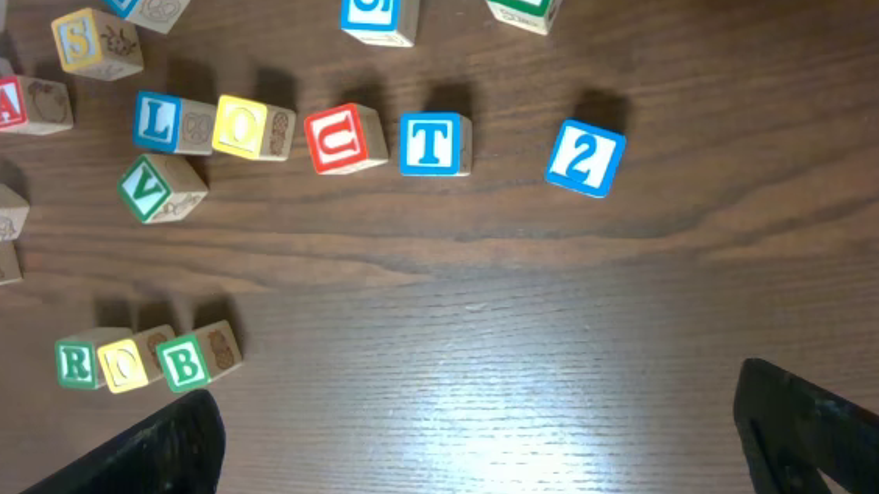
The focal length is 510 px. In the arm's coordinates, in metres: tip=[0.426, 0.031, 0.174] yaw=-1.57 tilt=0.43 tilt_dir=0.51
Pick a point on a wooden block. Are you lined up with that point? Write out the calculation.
Wooden block: pixel (97, 41)
Spot straight below the gripper: (537, 280)
Offset right in the image ≈ -0.246 m
Offset up in the image ≈ 0.132 m
Image right, in the arm's axes = (cos(yaw), sin(yaw)) = (cos(-1.57), sin(-1.57)) = (0.001, -1.000)
Image up, in the arm's axes = (-sin(yaw), cos(yaw)) = (1.000, 0.001)
Move = offset right × image right + offset up × image up = -0.246 × (0.001, -1.000) + 0.132 × (1.000, 0.001) = (0.132, 0.246) m
New position = tip + move = (0.426, 0.031) + (0.132, 0.246) = (0.558, 0.277) m
Length of the move = √(0.132² + 0.246²) = 0.279 m
Lined up (within 0.02 m)? 0.279 ≥ 0.02, so no
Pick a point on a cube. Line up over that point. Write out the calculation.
Cube: pixel (381, 2)
Spot straight below the gripper: (537, 280)
Offset right in the image ≈ -0.074 m
Offset up in the image ≈ 0.139 m
Image right, in the arm's axes = (cos(yaw), sin(yaw)) = (cos(-1.57), sin(-1.57)) = (0.001, -1.000)
Image up, in the arm's axes = (-sin(yaw), cos(yaw)) = (1.000, 0.001)
Move = offset right × image right + offset up × image up = -0.074 × (0.001, -1.000) + 0.139 × (1.000, 0.001) = (0.139, 0.074) m
New position = tip + move = (0.426, 0.031) + (0.139, 0.074) = (0.565, 0.105) m
Length of the move = √(0.139² + 0.074²) = 0.157 m
Lined up to begin with (within 0.02 m)? 0.157 ≥ 0.02, so no
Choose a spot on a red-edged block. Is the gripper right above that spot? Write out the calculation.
Red-edged block: pixel (346, 141)
Spot straight below the gripper: (537, 280)
Offset right in the image ≈ -0.094 m
Offset up in the image ≈ 0.073 m
Image right, in the arm's axes = (cos(yaw), sin(yaw)) = (cos(-1.57), sin(-1.57)) = (0.001, -1.000)
Image up, in the arm's axes = (-sin(yaw), cos(yaw)) = (1.000, 0.001)
Move = offset right × image right + offset up × image up = -0.094 × (0.001, -1.000) + 0.073 × (1.000, 0.001) = (0.073, 0.094) m
New position = tip + move = (0.426, 0.031) + (0.073, 0.094) = (0.499, 0.125) m
Length of the move = √(0.073² + 0.094²) = 0.119 m
Lined up (within 0.02 m)? 0.119 ≥ 0.02, so no
